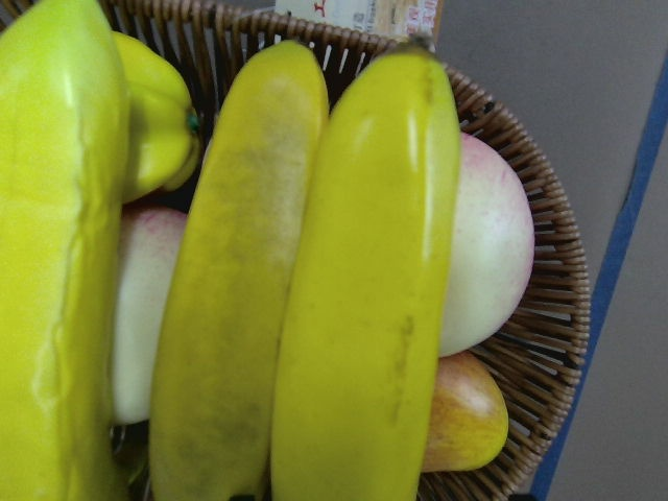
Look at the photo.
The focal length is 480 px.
the spot at [352, 249] range from camera: 113 millimeters.
the spot at [468, 85] depth value: 176 millimeters.
closer: the spot at [418, 305] or the spot at [515, 462]: The spot at [418, 305].
sensor-to-spot at [410, 49] distance: 122 millimeters.
